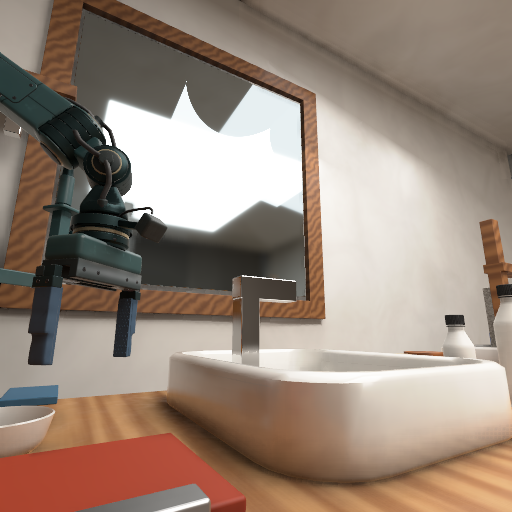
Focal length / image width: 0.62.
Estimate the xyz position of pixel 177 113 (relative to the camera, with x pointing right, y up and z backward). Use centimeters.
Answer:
(-33.1, 60.1, -137.7)

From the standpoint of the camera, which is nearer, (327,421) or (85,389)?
(327,421)

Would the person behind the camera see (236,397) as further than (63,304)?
No

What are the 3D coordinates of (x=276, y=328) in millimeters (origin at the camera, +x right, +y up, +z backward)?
(90, -317, -1426)

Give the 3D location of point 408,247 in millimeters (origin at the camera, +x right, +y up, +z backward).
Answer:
(946, 53, -2025)

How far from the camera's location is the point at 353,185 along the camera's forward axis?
1878 mm

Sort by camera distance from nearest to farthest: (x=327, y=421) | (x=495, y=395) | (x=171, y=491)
(x=171, y=491), (x=327, y=421), (x=495, y=395)

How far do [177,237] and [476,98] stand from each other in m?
2.498

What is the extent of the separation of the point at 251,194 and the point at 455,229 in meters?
1.696

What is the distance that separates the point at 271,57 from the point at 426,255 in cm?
151.1

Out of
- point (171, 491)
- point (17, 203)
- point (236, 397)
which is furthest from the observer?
point (17, 203)

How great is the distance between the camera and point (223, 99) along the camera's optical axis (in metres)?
1.514

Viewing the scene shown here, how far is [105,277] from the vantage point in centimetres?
37.0

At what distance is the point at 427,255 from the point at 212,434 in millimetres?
2035

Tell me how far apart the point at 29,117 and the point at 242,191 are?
110.8cm

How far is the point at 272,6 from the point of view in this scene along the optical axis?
68.56 inches

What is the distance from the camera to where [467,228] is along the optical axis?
244.0 cm

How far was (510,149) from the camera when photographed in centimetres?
307.1

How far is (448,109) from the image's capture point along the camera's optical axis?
2.530 m

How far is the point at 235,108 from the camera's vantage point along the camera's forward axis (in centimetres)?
153.9

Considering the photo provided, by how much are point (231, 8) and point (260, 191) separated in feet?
3.252

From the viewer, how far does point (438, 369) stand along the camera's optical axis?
404mm
